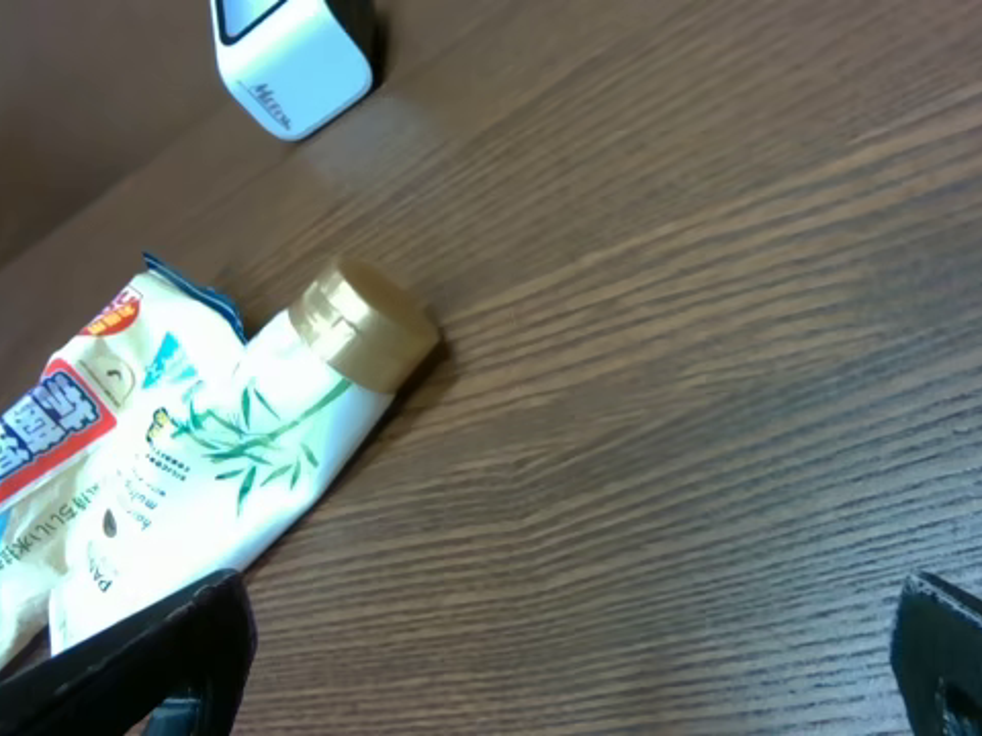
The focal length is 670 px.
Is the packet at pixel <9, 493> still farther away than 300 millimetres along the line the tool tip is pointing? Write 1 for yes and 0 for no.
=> 0
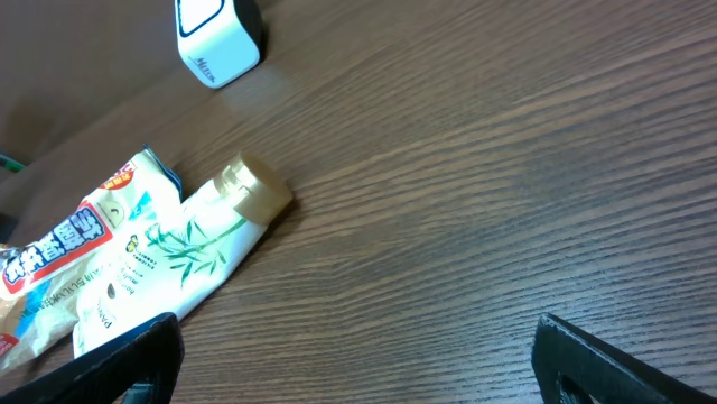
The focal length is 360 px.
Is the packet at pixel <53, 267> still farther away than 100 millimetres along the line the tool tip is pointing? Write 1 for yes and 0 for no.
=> 1
